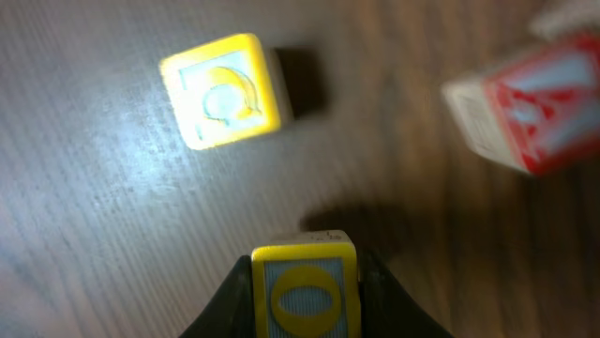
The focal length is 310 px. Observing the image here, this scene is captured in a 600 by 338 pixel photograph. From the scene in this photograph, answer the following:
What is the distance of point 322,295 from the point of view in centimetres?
8.3

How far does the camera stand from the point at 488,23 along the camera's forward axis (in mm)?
107

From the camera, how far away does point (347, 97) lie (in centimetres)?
11.7

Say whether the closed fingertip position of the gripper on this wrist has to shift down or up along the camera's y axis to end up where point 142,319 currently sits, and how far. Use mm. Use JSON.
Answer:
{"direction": "down", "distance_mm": 41}

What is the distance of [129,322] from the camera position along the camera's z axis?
0.498 ft

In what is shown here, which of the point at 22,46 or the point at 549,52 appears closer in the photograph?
the point at 549,52

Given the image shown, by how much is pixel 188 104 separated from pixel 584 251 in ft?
0.517

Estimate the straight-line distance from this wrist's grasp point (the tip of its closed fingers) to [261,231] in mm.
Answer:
42

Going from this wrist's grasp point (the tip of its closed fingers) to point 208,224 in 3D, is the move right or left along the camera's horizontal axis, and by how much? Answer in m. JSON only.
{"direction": "left", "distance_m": 0.039}

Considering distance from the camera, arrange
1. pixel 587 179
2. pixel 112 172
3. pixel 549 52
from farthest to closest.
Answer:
pixel 112 172 > pixel 587 179 > pixel 549 52

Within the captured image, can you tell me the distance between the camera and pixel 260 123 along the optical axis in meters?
0.093

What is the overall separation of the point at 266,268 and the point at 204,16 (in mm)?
97

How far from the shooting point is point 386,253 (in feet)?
0.421

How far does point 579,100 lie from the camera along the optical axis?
0.267 feet

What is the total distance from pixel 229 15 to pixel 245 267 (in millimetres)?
93

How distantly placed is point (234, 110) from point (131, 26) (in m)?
0.068

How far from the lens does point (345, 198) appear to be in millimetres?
126

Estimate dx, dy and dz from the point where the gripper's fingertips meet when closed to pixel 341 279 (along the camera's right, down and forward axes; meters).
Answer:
(0.012, -0.004, -0.012)

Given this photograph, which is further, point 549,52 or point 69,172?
point 69,172

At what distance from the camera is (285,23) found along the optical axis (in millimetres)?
115

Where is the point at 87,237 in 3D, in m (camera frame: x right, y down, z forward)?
(-0.100, 0.033, 0.145)

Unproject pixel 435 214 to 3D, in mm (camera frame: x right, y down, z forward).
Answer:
(56, 19, 123)

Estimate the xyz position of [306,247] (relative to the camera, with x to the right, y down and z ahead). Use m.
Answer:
(0.003, 0.022, 0.085)

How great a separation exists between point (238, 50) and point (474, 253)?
119 mm

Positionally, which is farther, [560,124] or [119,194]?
[119,194]

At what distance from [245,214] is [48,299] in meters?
0.118

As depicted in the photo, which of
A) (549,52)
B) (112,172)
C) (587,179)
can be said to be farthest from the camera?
(112,172)
